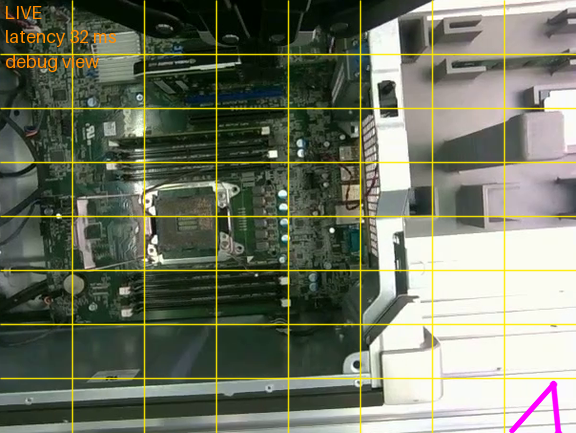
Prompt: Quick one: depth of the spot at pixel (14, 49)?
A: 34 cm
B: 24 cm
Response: A

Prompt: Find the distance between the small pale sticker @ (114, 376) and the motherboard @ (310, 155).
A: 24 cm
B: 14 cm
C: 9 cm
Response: A

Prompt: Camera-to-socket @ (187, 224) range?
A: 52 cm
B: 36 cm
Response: B

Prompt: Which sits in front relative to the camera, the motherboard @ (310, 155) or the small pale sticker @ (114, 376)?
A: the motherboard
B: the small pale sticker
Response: B

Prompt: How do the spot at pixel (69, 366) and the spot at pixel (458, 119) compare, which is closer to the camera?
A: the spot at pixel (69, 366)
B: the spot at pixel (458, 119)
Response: A

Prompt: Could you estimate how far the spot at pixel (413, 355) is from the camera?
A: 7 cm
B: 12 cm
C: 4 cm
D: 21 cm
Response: D

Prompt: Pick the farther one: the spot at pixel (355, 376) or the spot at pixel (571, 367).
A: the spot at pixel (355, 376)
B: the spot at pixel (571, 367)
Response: B

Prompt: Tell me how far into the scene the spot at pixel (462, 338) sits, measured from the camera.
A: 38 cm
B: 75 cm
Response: A

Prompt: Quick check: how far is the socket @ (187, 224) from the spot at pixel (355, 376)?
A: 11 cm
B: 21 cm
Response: B

